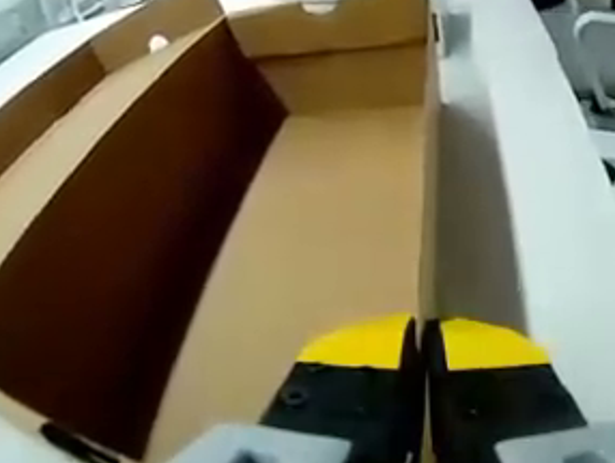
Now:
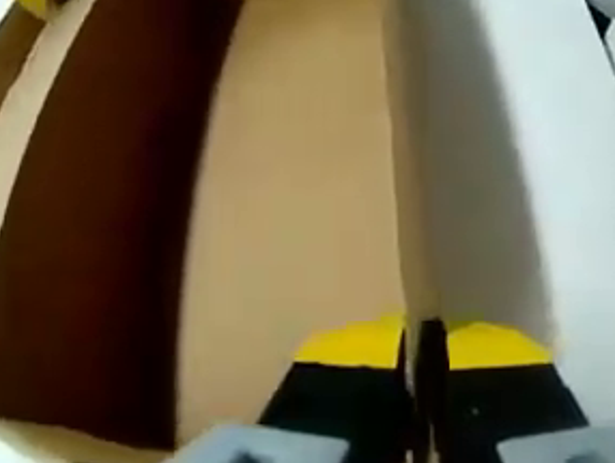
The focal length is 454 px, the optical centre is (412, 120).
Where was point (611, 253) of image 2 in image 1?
[612, 354]
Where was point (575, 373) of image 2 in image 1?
hidden
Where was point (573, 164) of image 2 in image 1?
[579, 282]
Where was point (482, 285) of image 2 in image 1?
hidden
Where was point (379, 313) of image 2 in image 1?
hidden
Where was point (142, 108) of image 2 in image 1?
[185, 179]
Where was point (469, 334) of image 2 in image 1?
on the gripper
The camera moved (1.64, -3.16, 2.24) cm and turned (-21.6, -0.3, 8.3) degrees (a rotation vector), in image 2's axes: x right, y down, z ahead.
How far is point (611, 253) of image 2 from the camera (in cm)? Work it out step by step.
Same point in image 1: (612, 354)
Lens distortion: too large to triangulate
Depth: about 16.1 cm
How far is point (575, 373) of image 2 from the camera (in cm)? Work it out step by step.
Same point in image 1: hidden, so can't triangulate
Depth: about 13.9 cm
